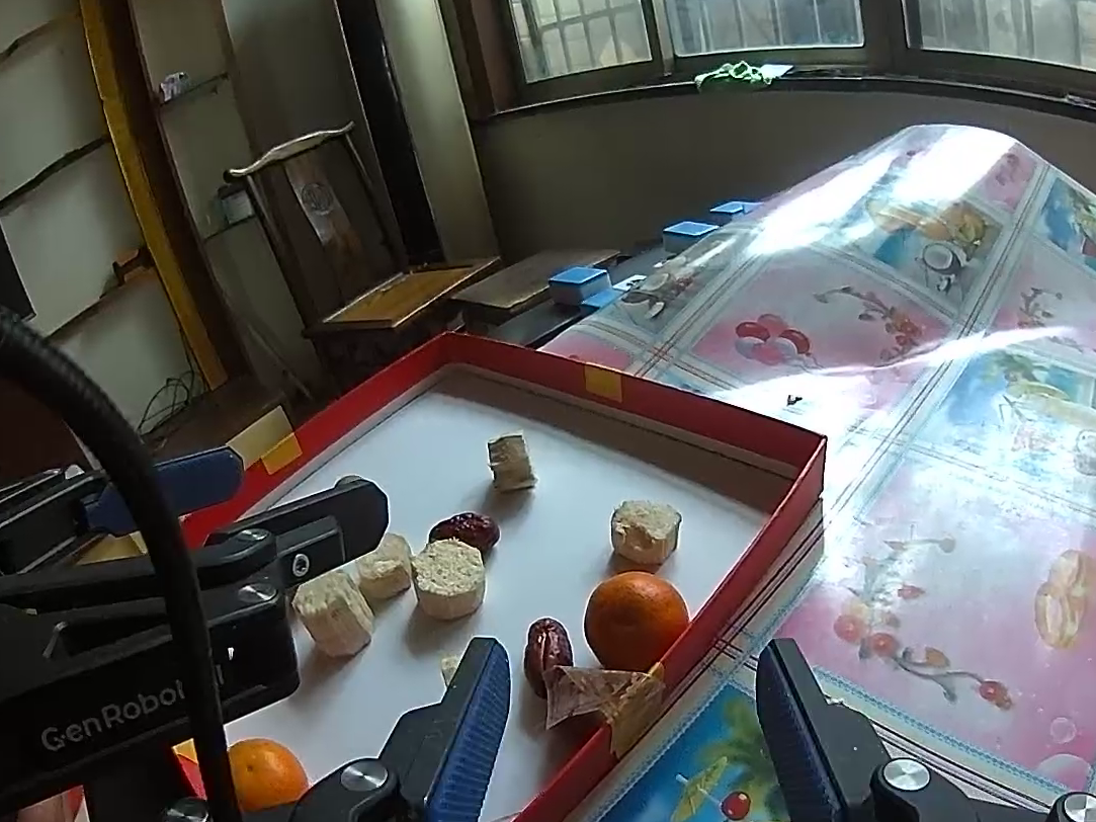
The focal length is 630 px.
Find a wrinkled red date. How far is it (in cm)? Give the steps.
Pixel: (469, 526)
Edges: (437, 524), (498, 537)
Apparent size = sqrt((498 - 437)^2 + (537 - 524)^2) = 62 px
Physical size: about 2.7 cm
Depth = focal length * physical size / apparent size = 630 * 2.7 / 62 = 27.4 cm
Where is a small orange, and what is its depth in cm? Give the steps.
Pixel: (631, 612)
Edges: (596, 589), (666, 650)
Apparent size = sqrt((666 - 596)^2 + (650 - 589)^2) = 93 px
Physical size: about 3.0 cm
Depth = focal length * physical size / apparent size = 630 * 3.0 / 93 = 20.3 cm
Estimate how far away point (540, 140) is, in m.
1.695
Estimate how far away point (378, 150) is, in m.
1.582
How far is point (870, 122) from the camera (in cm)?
110.9
